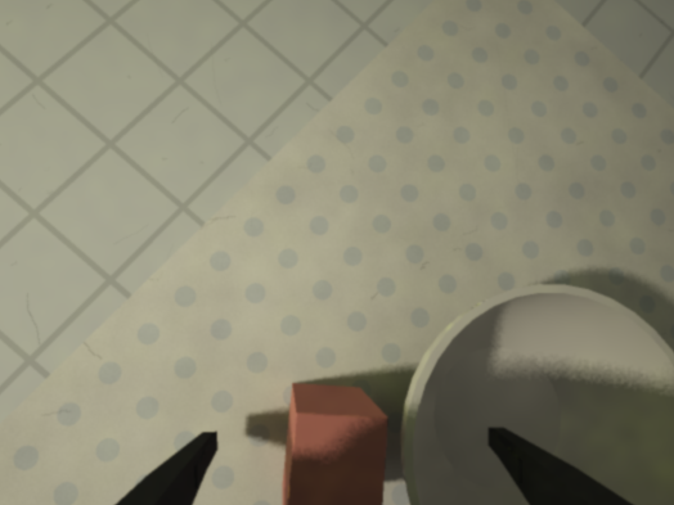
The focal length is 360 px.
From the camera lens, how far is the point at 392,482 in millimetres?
154

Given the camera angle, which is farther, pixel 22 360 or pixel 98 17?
pixel 98 17

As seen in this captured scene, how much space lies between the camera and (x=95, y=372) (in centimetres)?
14.3

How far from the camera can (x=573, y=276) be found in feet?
0.592

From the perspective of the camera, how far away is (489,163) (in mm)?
182

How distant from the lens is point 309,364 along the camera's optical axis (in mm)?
156

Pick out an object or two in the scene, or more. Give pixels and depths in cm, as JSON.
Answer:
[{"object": "block", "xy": [333, 470], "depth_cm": 11.1}, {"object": "bowl", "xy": [557, 400], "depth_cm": 16.5}]

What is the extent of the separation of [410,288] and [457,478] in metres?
0.080

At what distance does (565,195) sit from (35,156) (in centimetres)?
24.6

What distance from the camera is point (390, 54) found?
7.20 inches

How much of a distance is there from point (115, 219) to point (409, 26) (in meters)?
0.169

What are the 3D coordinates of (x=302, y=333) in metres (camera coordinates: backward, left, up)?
(-0.157, 0.015, -0.035)

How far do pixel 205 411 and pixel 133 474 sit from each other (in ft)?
0.114

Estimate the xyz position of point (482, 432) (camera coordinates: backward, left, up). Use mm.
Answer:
(-159, -63, -78)

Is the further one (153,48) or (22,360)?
(153,48)

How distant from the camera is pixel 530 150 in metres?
0.187

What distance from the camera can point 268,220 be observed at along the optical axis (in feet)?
0.532
